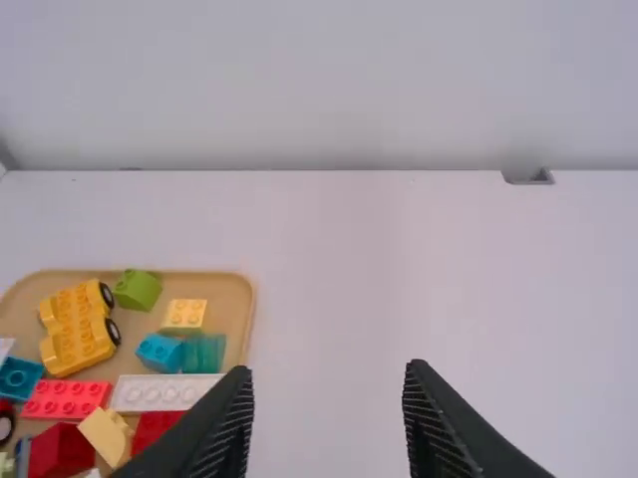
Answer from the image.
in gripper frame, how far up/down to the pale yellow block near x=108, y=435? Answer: down by 7.2 in
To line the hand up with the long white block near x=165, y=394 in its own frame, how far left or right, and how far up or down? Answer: left by 5.4 in, down by 7.4 in
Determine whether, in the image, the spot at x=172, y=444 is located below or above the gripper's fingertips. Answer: below
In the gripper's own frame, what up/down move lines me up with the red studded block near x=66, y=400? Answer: down by 7.5 in
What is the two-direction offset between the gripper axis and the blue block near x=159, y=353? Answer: left by 5.8 in, down by 6.4 in
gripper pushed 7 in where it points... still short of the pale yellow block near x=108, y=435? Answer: no
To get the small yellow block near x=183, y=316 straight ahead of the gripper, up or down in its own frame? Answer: down
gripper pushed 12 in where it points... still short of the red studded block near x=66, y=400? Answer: no
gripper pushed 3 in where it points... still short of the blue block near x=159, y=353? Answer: yes
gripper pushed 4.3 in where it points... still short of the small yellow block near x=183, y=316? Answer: yes
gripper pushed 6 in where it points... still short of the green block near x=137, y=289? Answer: yes
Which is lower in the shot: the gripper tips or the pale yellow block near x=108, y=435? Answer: the pale yellow block near x=108, y=435
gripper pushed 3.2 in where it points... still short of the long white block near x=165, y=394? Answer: yes
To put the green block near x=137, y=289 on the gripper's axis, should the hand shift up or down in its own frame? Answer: down
